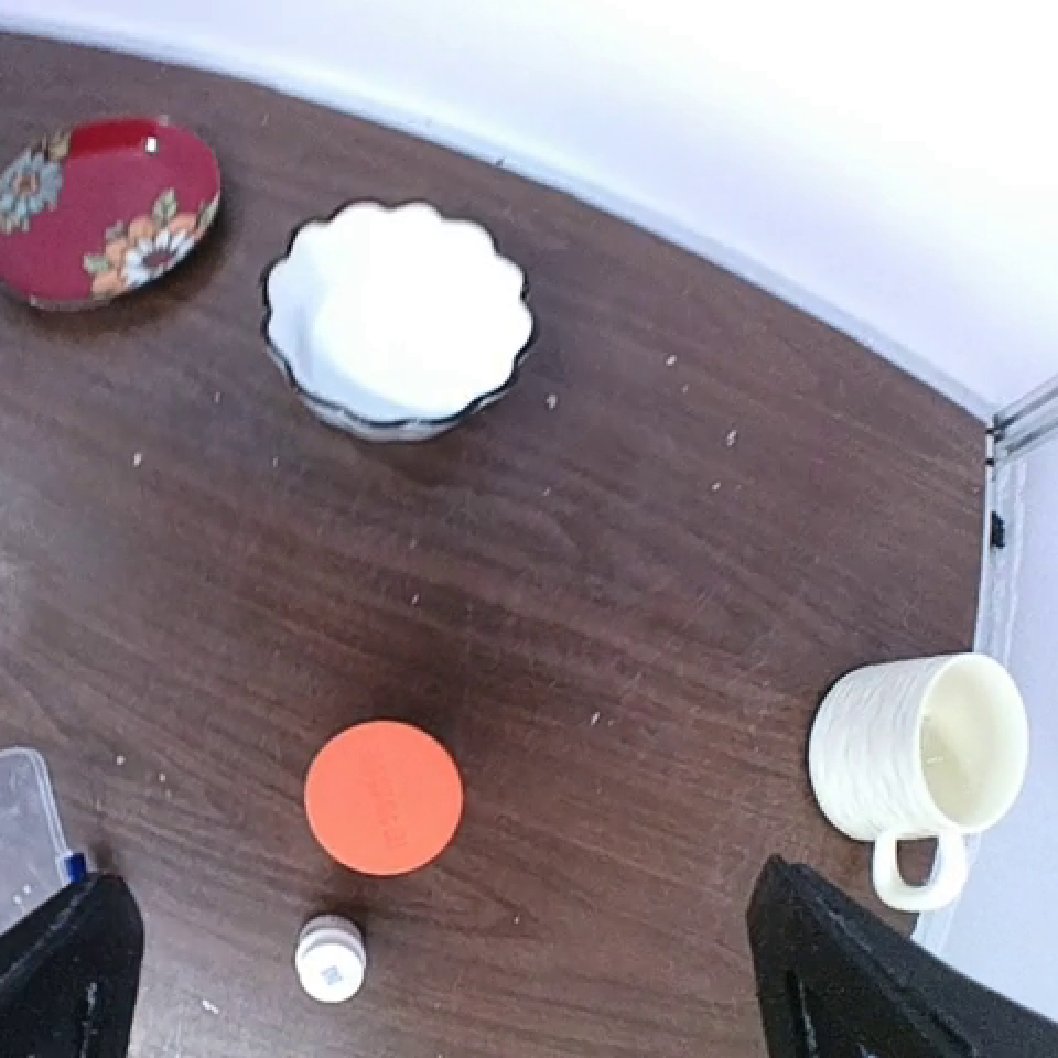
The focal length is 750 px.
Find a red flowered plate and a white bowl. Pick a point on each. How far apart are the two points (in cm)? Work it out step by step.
Red flowered plate: at (102, 203), depth ≈ 40.5 cm
White bowl: at (395, 307), depth ≈ 40.3 cm
Offset in the image plane ≈ 20.1 cm
Depth offset = 40.5 - 40.3 = 0.2 cm
Total distance = √(offset in the image plane² + depth offset²) = √(20.1² + 0.2²) = 20.1 cm
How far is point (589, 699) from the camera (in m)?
0.359
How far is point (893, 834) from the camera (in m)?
0.317
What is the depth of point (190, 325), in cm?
39.4
